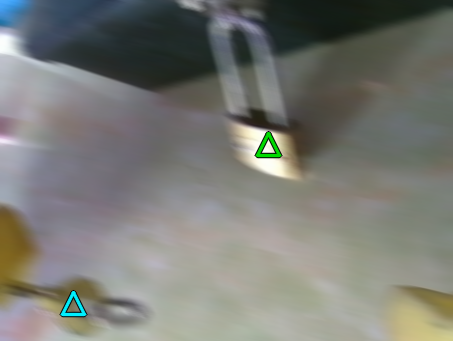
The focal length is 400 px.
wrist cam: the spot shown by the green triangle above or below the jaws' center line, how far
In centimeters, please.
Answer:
Up 0.5 centimetres
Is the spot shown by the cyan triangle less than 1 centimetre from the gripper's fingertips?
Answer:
No
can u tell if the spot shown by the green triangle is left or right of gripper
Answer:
Right
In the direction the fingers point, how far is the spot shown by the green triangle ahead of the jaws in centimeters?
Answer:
8.6 centimetres
